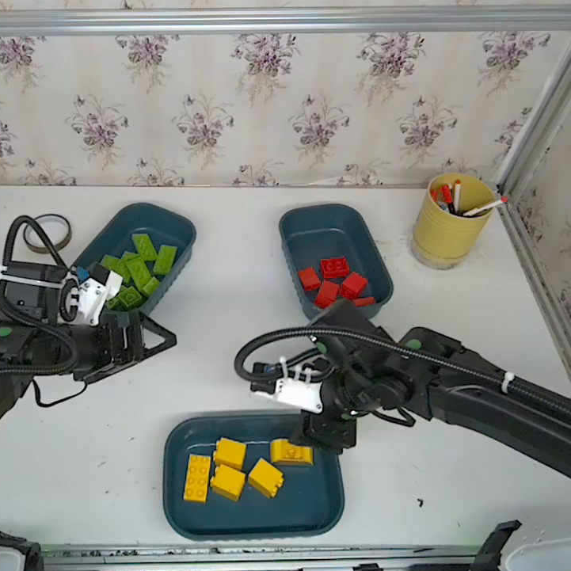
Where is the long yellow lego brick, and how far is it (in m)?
(198, 469), 0.847 m
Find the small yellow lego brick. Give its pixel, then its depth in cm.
(228, 481), 82.2 cm
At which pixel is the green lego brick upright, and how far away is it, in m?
(162, 262), 1.095 m
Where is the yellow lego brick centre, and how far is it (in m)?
(230, 451), 0.851 m
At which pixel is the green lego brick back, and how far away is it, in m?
(142, 242), 1.122 m
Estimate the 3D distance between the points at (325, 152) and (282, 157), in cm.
9.2
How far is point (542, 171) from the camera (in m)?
1.194
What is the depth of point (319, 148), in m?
1.224
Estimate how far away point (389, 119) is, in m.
1.168
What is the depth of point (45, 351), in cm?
62.9
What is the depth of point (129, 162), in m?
1.226
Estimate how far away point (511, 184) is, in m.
1.268
